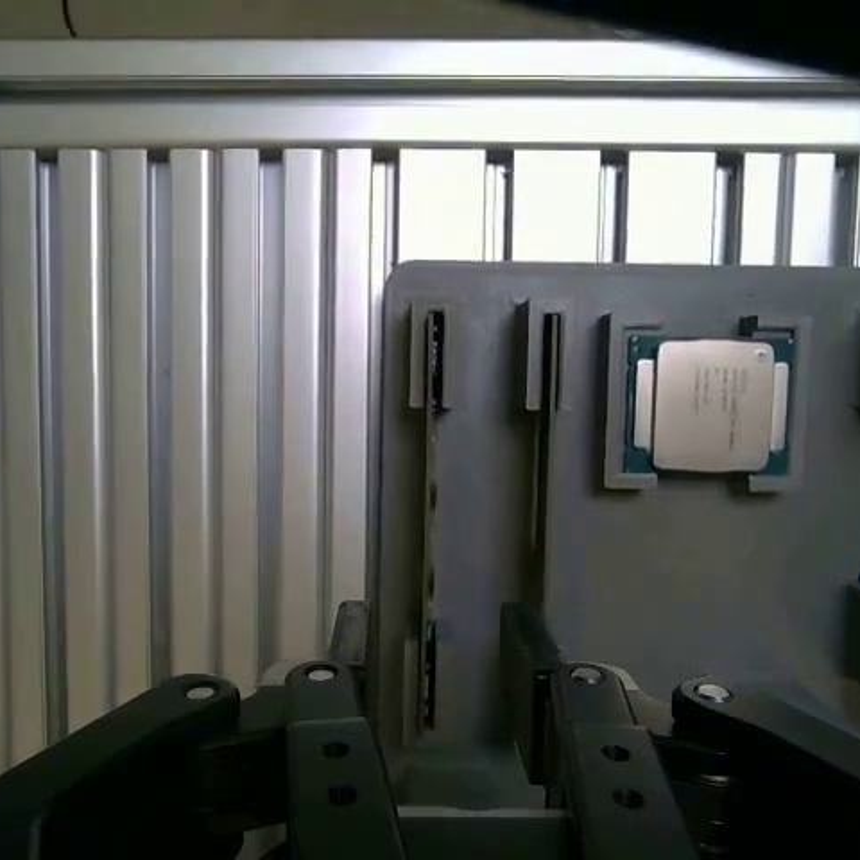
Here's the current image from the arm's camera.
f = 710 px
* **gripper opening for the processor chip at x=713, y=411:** 4.0cm
